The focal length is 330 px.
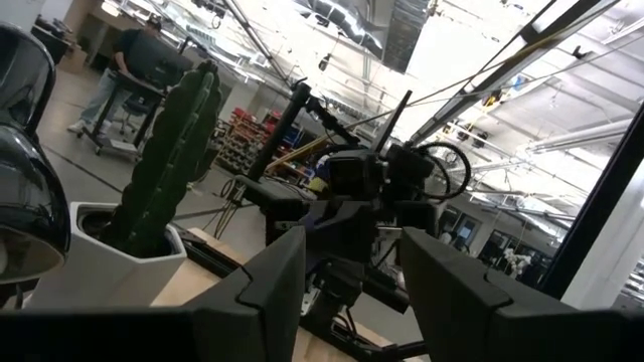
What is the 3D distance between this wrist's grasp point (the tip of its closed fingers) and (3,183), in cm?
19.0

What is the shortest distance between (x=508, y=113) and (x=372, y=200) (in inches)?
176.75

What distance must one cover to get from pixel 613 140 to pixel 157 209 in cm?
434.6

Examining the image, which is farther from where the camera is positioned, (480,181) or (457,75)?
(480,181)

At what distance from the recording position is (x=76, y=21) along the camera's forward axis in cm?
453.1

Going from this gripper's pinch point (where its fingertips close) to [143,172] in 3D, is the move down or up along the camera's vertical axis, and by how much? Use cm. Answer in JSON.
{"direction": "up", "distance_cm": 3.3}

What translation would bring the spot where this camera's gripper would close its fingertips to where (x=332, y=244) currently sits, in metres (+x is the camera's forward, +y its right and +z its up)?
(0.187, -0.003, -0.036)

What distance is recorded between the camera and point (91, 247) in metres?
0.340

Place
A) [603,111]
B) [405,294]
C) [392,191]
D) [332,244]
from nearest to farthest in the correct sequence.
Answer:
1. [332,244]
2. [392,191]
3. [405,294]
4. [603,111]

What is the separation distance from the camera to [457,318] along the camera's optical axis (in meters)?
0.069

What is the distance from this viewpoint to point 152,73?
358.4 cm

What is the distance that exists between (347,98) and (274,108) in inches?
43.70

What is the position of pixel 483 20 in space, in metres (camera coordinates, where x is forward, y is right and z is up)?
(2.908, 1.430, 1.477)

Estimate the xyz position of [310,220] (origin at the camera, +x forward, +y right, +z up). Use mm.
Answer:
(314, -14, -35)

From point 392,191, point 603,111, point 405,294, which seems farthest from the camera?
point 603,111

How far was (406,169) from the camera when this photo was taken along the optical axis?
36.7cm

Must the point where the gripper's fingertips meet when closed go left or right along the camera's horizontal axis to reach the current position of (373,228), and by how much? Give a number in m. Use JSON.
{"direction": "right", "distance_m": 0.037}

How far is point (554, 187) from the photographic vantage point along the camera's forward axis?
438.5 centimetres

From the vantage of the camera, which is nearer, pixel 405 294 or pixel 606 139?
pixel 405 294

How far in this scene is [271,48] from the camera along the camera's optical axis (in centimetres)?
482.6

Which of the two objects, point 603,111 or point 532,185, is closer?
point 603,111

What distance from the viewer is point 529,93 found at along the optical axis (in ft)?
11.960

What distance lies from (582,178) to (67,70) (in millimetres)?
7115

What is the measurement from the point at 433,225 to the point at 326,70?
4787mm

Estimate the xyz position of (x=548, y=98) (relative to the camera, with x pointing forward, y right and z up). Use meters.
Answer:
(3.566, 2.477, 0.955)

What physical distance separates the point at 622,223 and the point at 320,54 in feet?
13.254

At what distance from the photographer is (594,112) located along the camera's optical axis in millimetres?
3370
